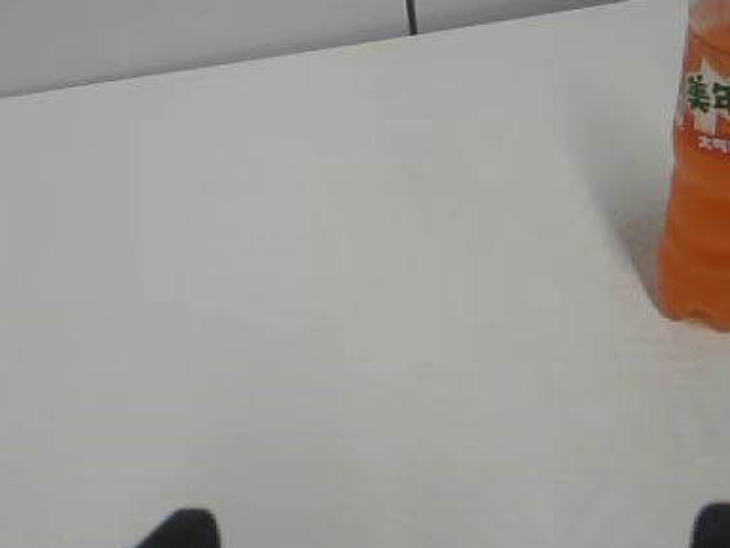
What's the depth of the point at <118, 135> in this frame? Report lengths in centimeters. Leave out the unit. 67.0
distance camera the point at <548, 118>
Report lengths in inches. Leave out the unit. 24.4
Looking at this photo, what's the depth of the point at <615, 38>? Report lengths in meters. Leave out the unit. 0.682
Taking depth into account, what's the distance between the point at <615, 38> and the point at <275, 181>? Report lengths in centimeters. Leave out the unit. 27.7
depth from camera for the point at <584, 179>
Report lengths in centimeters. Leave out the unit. 56.6
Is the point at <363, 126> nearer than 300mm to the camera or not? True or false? false
